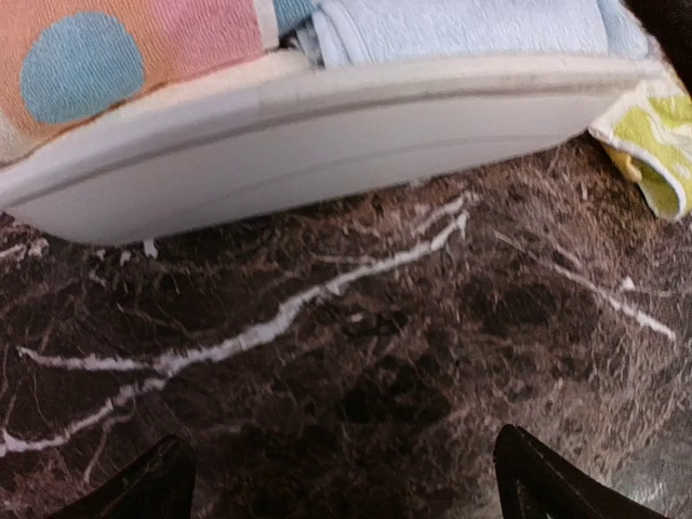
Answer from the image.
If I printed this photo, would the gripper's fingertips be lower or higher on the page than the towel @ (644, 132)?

lower

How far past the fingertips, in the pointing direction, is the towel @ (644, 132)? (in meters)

0.115

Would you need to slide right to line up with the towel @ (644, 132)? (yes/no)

yes

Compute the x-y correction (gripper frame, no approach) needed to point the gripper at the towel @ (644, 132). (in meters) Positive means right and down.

(0.181, -0.092)

